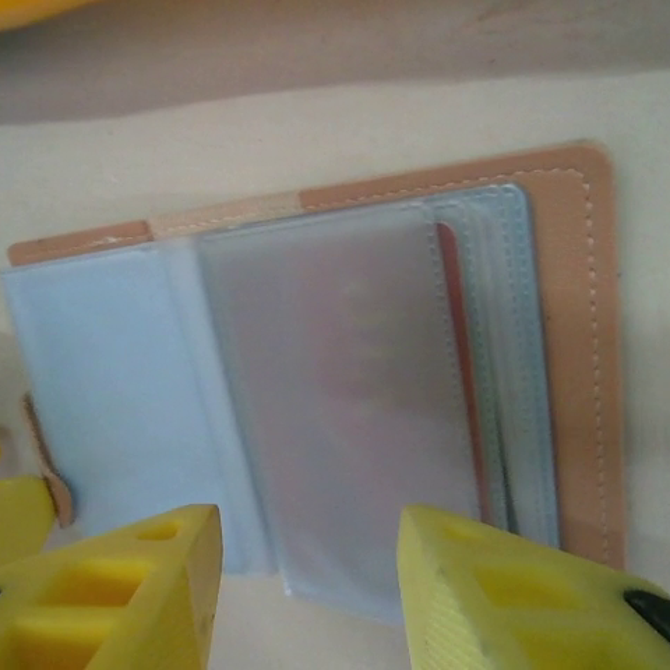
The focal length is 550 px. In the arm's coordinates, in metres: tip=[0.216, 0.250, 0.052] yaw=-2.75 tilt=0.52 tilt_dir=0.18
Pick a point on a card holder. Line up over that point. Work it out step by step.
Card holder: pixel (320, 391)
Where the gripper would land: (384, 440)
Error right in the image ~ -0.016 m
Error up in the image ~ 0.009 m
Image right, in the arm's axes = (cos(yaw), sin(yaw)) = (cos(-2.75), sin(-2.75)) = (-0.924, -0.382)
Image up, in the arm's axes = (-sin(yaw), cos(yaw)) = (0.382, -0.924)
Move = error right * image right + error up * image up = -0.016 * (-0.924, -0.382) + 0.009 * (0.382, -0.924) = (0.018, -0.002) m
Target = tip + move = (0.216, 0.250) + (0.018, -0.002) = (0.234, 0.248) m
Distance to move = sqrt(0.018**2 + (-0.002)**2) = 0.018 m
Lined up already (within 0.02 m)? 0.018 < 0.02, so yes
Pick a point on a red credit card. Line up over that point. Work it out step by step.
Red credit card: pixel (464, 358)
Where the gripper would land: (384, 440)
Error right in the image ~ 0.015 m
Error up in the image ~ 0.022 m
Image right, in the arm's axes = (cos(yaw), sin(yaw)) = (cos(-2.75), sin(-2.75)) = (-0.924, -0.382)
Image up, in the arm's axes = (-sin(yaw), cos(yaw)) = (0.382, -0.924)
Move = error right * image right + error up * image up = 0.015 * (-0.924, -0.382) + 0.022 * (0.382, -0.924) = (-0.005, -0.026) m
Target = tip + move = (0.216, 0.250) + (-0.005, -0.026) = (0.211, 0.224) m
Distance to move = sqrt((-0.005)**2 + (-0.026)**2) = 0.026 m
Lined up already (within 0.02 m)? 0.026 >= 0.02, so no
